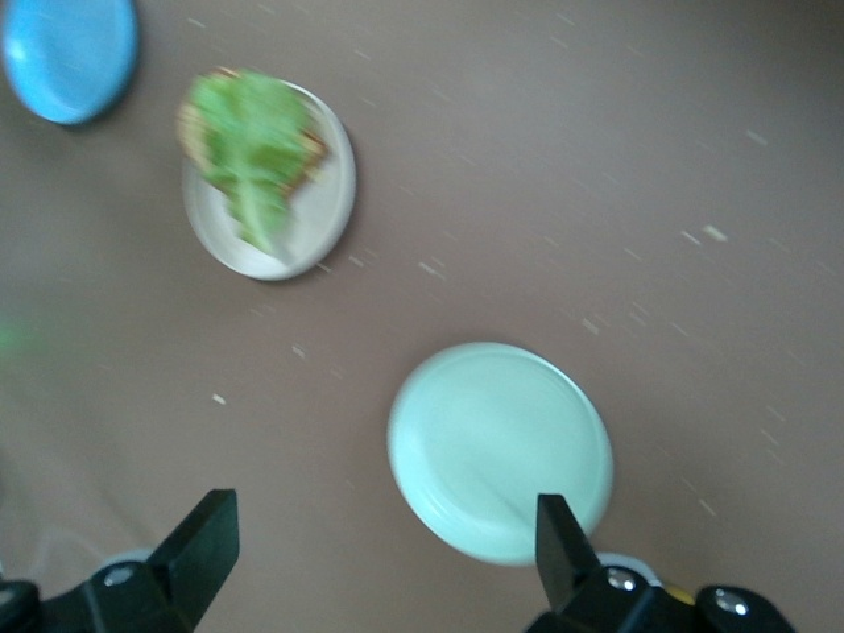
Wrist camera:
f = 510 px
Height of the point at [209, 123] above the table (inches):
1.9
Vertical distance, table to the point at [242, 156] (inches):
1.9
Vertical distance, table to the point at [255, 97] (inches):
1.8
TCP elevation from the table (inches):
12.8
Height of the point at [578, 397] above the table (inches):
0.8
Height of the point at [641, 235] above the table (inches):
0.0
